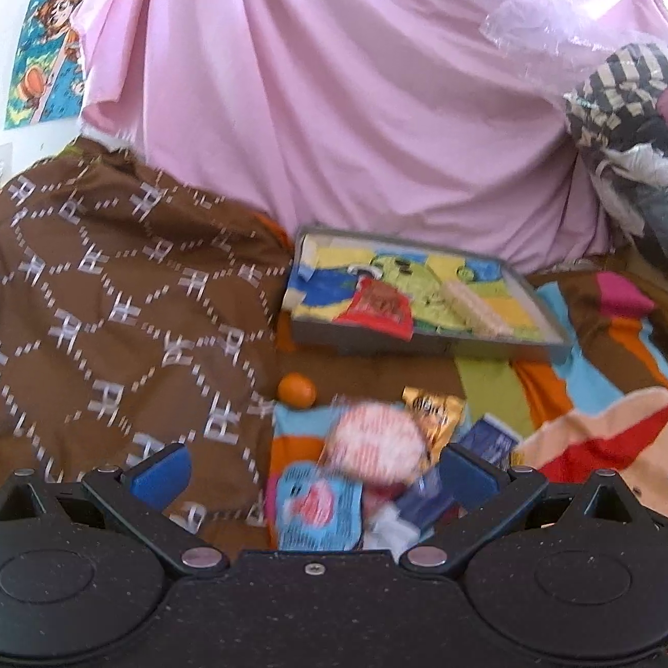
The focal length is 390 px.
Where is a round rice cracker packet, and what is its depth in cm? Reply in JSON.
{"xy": [375, 444], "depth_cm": 28.8}
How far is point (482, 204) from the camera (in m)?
0.560
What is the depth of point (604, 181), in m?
0.453
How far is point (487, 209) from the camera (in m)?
0.565
